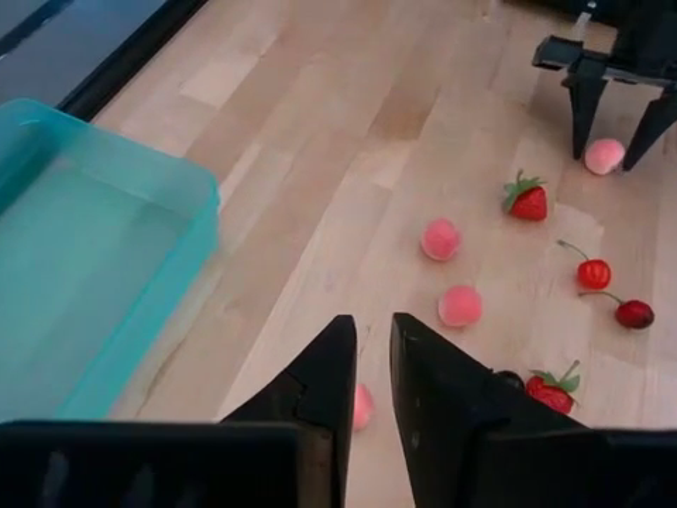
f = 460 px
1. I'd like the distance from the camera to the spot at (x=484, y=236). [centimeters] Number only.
40.2
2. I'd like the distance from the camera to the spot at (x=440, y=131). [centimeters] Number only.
45.9
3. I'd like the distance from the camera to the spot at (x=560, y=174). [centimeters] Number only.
44.7
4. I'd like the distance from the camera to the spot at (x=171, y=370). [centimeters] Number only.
31.9
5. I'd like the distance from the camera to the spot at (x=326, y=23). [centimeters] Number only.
52.8
